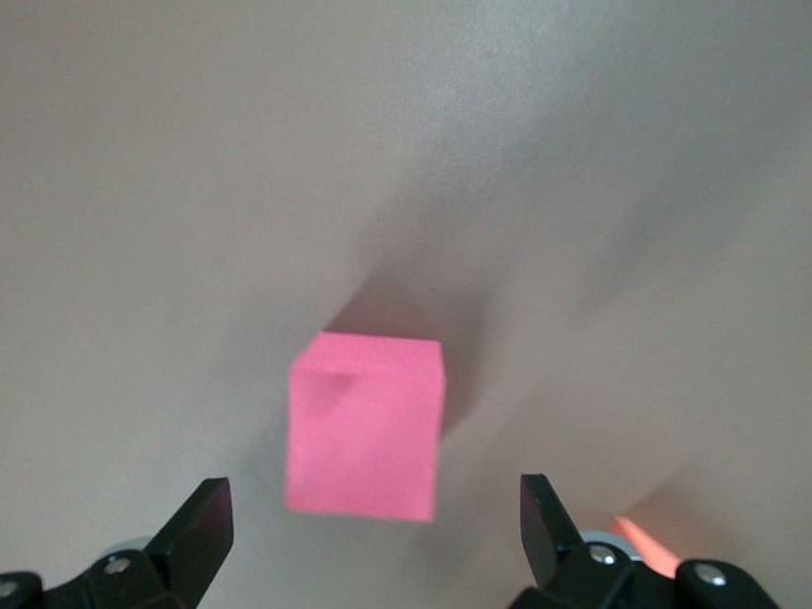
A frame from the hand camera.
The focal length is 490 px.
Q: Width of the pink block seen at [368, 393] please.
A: The estimated width of the pink block seen at [368, 393] is 0.057 meters.
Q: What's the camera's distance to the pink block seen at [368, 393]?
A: Along the camera's viewing axis, the pink block seen at [368, 393] is 0.184 meters out.
